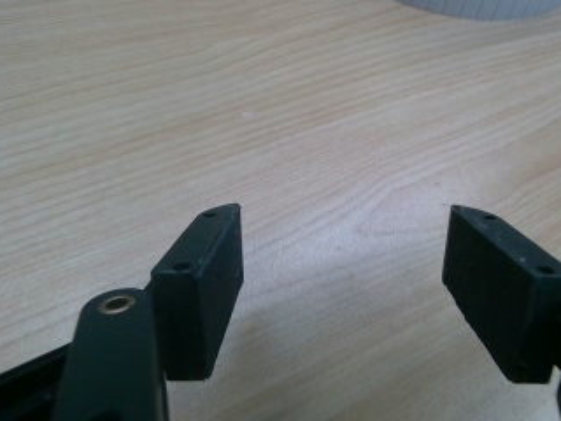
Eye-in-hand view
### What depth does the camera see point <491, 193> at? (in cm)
14.6 cm

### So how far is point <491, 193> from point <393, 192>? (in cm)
4.0 cm

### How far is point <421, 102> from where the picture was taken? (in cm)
17.7 cm

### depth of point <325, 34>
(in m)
0.208 m

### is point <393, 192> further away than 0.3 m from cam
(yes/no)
no

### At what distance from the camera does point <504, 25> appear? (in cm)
21.8 cm

